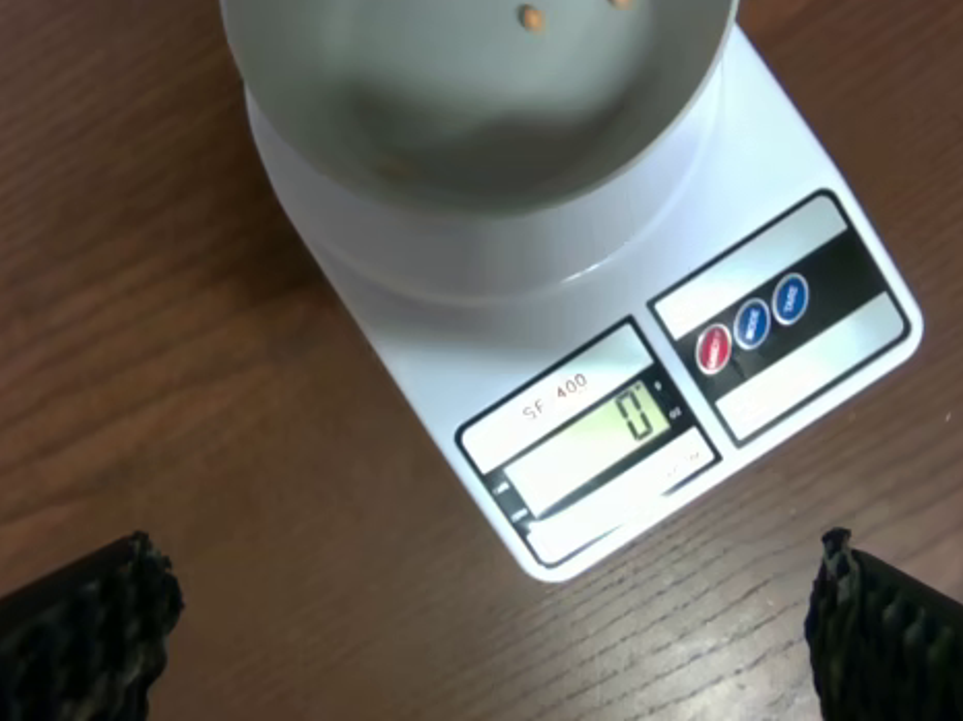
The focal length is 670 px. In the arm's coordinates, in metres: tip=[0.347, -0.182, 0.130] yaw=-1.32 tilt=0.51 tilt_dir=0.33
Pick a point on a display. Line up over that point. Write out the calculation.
Display: at (623, 424)
Spot straight below the gripper: (508, 477)
Offset right in the picture: about 0.035 m
Offset up in the picture: about 0.017 m
Picture right, in the arm's axes = (cos(yaw), sin(yaw)) = (cos(-1.32), sin(-1.32)) = (0.248, -0.969)
Picture up, in the arm's axes = (-sin(yaw), cos(yaw)) = (0.969, 0.248)
Move = offset right * picture right + offset up * picture up = 0.035 * (0.248, -0.969) + 0.017 * (0.969, 0.248) = (0.025, -0.030) m
Target = tip + move = (0.347, -0.182) + (0.025, -0.030) = (0.372, -0.212) m
Length of the move = sqrt(0.025^2 + (-0.030)^2) = 0.039 m
Lined up already (within 0.02 m)? 0.039 >= 0.02, so no
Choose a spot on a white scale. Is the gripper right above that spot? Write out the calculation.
White scale: at (612, 348)
Spot straight below the gripper: (508, 477)
Offset right in the picture: about 0.032 m
Offset up in the picture: about 0.040 m
Picture right, in the arm's axes = (cos(yaw), sin(yaw)) = (cos(-1.32), sin(-1.32)) = (0.248, -0.969)
Picture up, in the arm's axes = (-sin(yaw), cos(yaw)) = (0.969, 0.248)
Move = offset right * picture right + offset up * picture up = 0.032 * (0.248, -0.969) + 0.040 * (0.969, 0.248) = (0.047, -0.021) m
Target = tip + move = (0.347, -0.182) + (0.047, -0.021) = (0.394, -0.203) m
Length of the move = sqrt(0.047^2 + (-0.021)^2) = 0.051 m
Lined up (within 0.02 m)? 0.051 >= 0.02, so no
